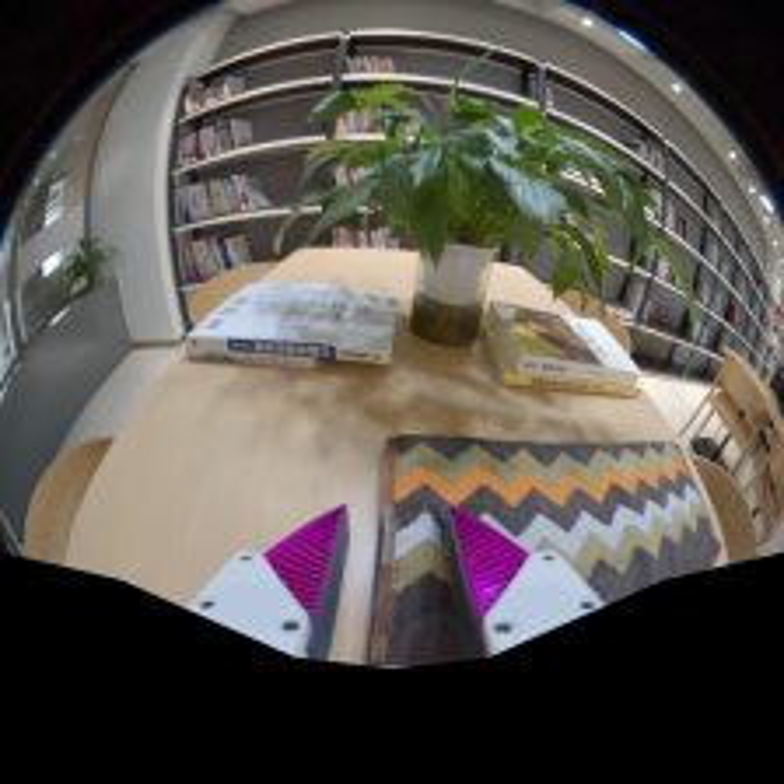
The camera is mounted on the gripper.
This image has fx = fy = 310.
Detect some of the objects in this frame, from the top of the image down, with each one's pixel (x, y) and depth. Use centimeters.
book: [239, 253], 165.5 cm
wooden chair: [218, 288], 60.6 cm
book: [260, 320], 34.8 cm
wooden chair: [617, 330], 60.7 cm
book: [530, 341], 33.5 cm
book: [505, 376], 32.6 cm
zigzag patterned placemat: [628, 519], 17.5 cm

